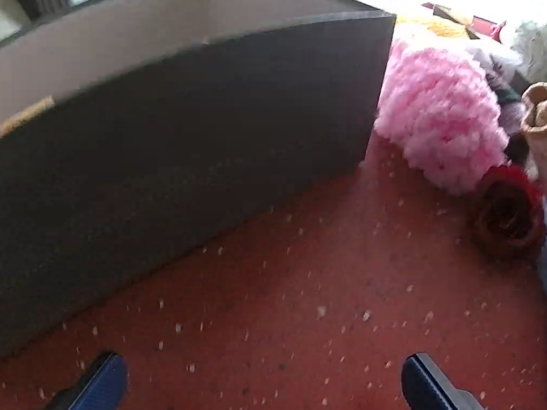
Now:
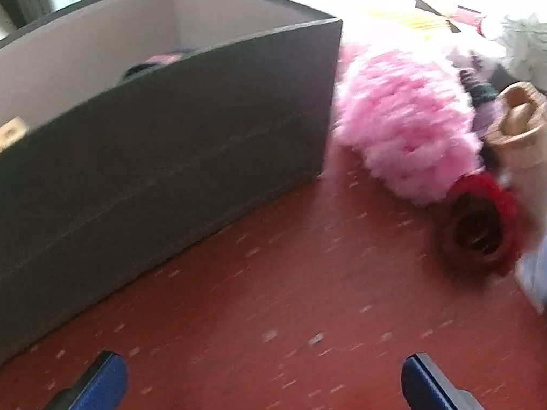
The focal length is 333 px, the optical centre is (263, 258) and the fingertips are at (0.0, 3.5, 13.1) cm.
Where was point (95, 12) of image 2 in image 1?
[127, 2]
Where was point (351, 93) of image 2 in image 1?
[389, 88]
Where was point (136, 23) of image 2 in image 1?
[172, 15]
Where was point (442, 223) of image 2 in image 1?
[475, 211]
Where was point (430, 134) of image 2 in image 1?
[465, 126]
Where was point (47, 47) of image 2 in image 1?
[75, 33]
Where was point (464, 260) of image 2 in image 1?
[496, 245]
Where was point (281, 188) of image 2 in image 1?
[325, 173]
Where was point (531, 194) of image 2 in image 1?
out of view
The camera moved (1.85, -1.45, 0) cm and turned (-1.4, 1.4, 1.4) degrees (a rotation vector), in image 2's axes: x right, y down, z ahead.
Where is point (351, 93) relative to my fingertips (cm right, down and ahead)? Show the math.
Same point in image 1: (389, 88)
Lens distortion: too large to triangulate
Estimated depth ≈ 18.5 cm
Right of the camera ≈ 5.6 cm
Down from the camera ≈ -10.4 cm
From the fingertips = (right, down, depth) - fingertips = (5.6, -10.4, 18.5) - (0.0, 3.5, 13.1) = (5.6, -13.9, 5.4) cm
Between the fingers? no
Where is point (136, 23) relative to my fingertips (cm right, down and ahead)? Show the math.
Same point in image 1: (172, 15)
Lens distortion: too large to triangulate
Estimated depth ≈ 21.0 cm
Right of the camera ≈ -10.5 cm
Down from the camera ≈ -19.6 cm
From the fingertips = (right, down, depth) - fingertips = (-10.5, -19.6, 21.0) - (0.0, 3.5, 13.1) = (-10.5, -23.1, 7.9) cm
Between the fingers? no
